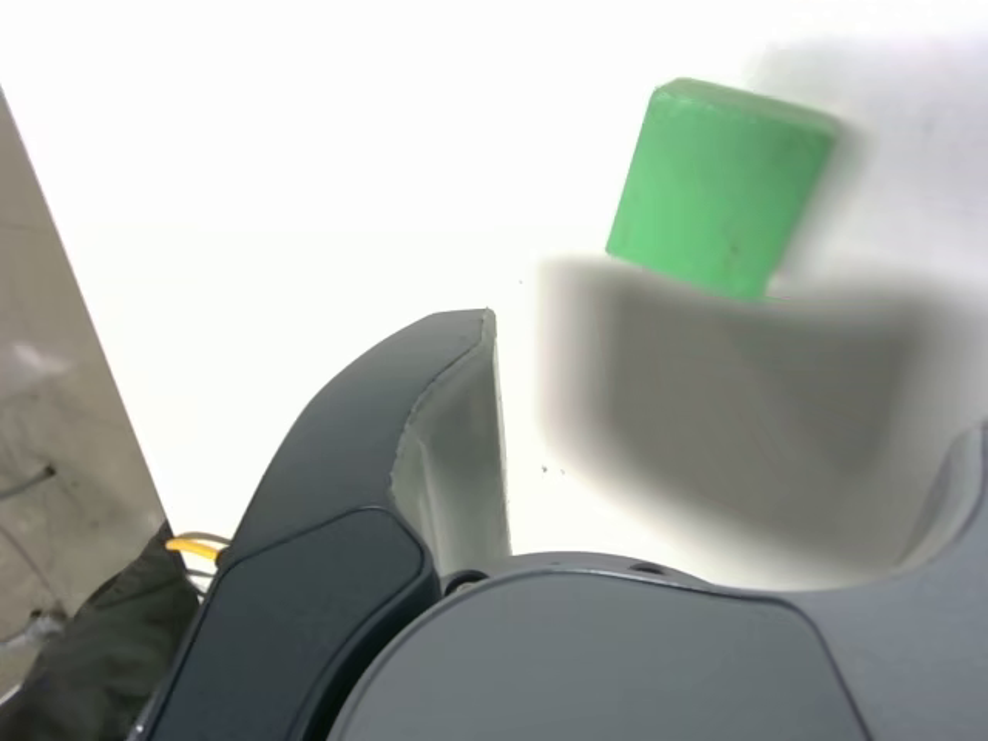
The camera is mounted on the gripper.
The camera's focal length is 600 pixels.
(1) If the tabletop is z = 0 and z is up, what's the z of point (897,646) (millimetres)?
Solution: 142 mm.
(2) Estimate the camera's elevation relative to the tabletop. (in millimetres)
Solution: 186 mm.
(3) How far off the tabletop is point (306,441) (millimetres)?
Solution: 133 mm.
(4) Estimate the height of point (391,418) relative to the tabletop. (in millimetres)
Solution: 126 mm.
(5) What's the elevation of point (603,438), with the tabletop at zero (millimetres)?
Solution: 0 mm.
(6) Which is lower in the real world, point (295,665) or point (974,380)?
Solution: Point (974,380).
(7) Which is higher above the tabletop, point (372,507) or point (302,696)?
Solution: Point (302,696).
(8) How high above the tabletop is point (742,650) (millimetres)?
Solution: 147 mm.
